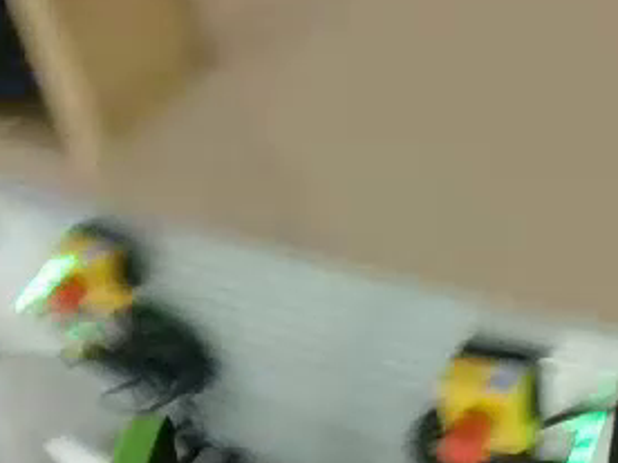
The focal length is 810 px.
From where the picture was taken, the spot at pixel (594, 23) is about 317 mm away.
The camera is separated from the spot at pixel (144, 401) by 1133 mm.
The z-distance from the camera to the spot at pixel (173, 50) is 448 mm.
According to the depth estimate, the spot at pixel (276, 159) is 484 mm from the camera.
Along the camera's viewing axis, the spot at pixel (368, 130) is 429 mm out.
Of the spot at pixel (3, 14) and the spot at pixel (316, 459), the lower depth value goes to the spot at pixel (3, 14).
